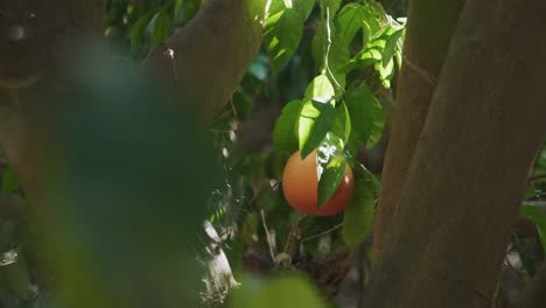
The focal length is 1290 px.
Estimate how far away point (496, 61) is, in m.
1.038
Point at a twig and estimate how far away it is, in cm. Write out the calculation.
Location: (267, 235)
Edge pixels: (261, 210), (273, 259)
Size in the image = √((273 - 261)² + (259 - 210)²) = 50 px
Physical size ≈ 6.3 cm
Distance = focal length × physical size / size in the image = 1290 × 6.3 / 50 = 162.5 cm
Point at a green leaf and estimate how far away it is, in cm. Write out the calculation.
Location: (330, 167)
Edge pixels: (323, 204), (334, 134)
Size in the image = √((334 - 323)² + (204 - 134)²) = 71 px
Physical size ≈ 7.0 cm
Distance = focal length × physical size / size in the image = 1290 × 7.0 / 71 = 127.2 cm
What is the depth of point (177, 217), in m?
0.672
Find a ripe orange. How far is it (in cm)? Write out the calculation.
Location: (309, 187)
Edge pixels: (284, 172), (345, 204)
Size in the image = √((345 - 284)² + (204 - 172)²) = 69 px
Physical size ≈ 7.7 cm
Distance = focal length × physical size / size in the image = 1290 × 7.7 / 69 = 144.0 cm
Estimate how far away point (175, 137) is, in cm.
68.1
